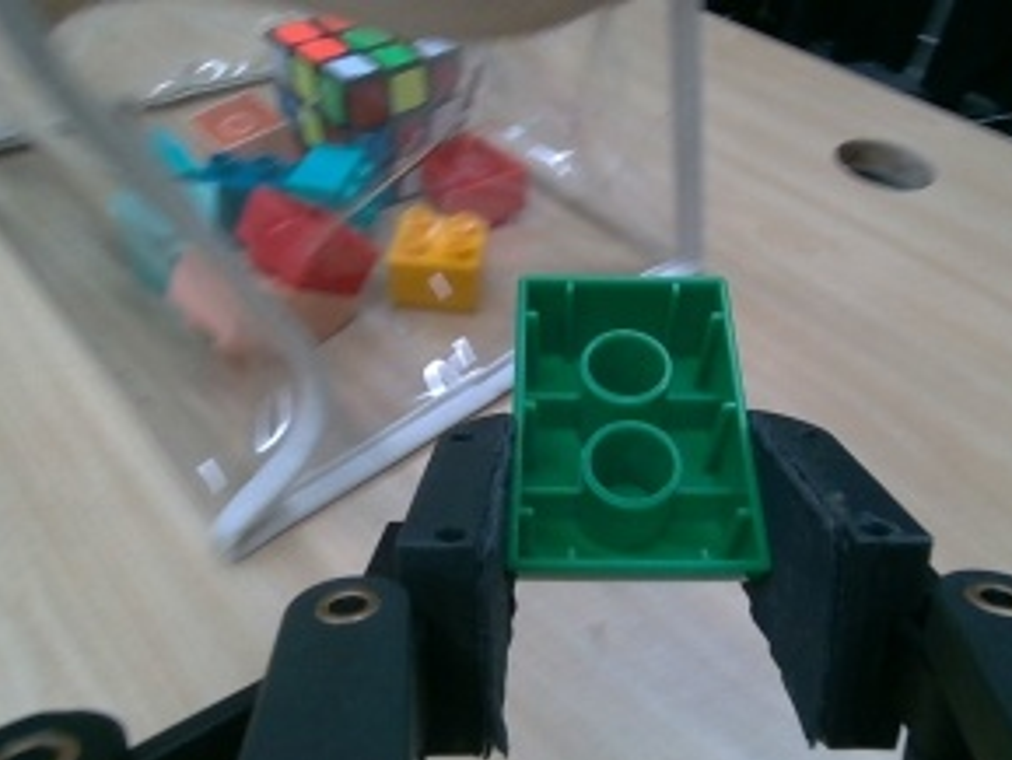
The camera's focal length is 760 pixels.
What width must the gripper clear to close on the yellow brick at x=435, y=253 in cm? around 3.2 cm
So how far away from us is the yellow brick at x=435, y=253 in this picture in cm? around 26.5 cm
